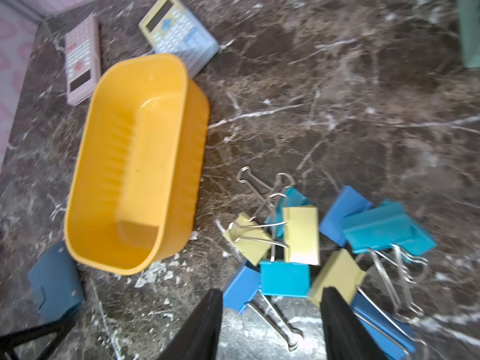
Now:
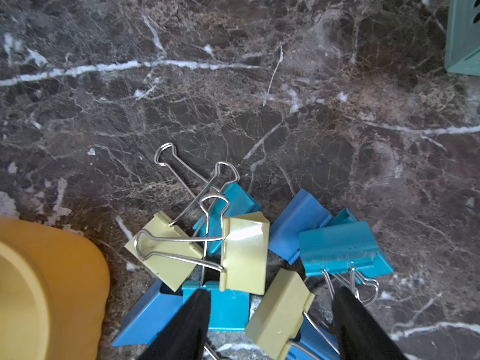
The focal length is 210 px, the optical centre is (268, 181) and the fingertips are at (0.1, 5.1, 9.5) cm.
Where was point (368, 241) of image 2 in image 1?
[401, 216]
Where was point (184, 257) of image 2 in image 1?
[260, 239]
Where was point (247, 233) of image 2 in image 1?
[301, 215]
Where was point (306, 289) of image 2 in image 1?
[356, 266]
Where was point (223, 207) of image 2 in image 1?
[283, 202]
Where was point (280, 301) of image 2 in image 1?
[332, 270]
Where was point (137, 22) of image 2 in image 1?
[224, 97]
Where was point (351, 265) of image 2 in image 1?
[392, 241]
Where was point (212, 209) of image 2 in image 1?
[277, 207]
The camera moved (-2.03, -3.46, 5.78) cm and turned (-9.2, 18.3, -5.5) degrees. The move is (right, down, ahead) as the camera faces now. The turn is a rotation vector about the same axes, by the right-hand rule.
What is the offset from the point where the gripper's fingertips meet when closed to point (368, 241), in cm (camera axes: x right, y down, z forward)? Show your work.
In image 1: (401, 216)
Lens distortion: small
Corrected for the turn = (401, 216) rotated by (9.2, -18.3, 5.5) degrees = (317, 187)
Parallax in y = 187 - 241 = -54 px
Pixels from centre = 187 - 181 = 6 px
Depth = (focal length * move down - pixels from centre * move ahead) / parallax = (210 * (-3.46) - 6 * 5.78) / (-54) = (-726.6 - 34.68) / (-54) = -761.28 / (-54) = 14.1 cm
Right of the camera ≈ 6.8 cm
Down from the camera ≈ 3.7 cm
Offset = (right, down, depth) - fingertips = (6.8, 3.7, 14.1) - (0.1, 5.1, 9.5) = (6.7, -1.4, 4.6) cm
Between the fingers? no
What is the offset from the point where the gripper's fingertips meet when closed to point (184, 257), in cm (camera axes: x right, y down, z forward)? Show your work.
In image 1: (260, 239)
Lens distortion: small
Corrected for the turn = (260, 239) rotated by (9.2, -18.3, 5.5) degrees = (187, 202)
Parallax in y = 202 - 257 = -55 px
Pixels from centre = 202 - 181 = 21 px
Depth = (focal length * move down - pixels from centre * move ahead) / parallax = (210 * (-3.46) - 21 * 5.78) / (-55) = (-726.6 - 121.38) / (-55) = -847.98 / (-55) = 15.4 cm
Right of the camera ≈ -6.2 cm
Down from the camera ≈ 5.2 cm
Offset = (right, down, depth) - fingertips = (-6.2, 5.2, 15.4) - (0.1, 5.1, 9.5) = (-6.3, 0.1, 5.9) cm
Between the fingers? no
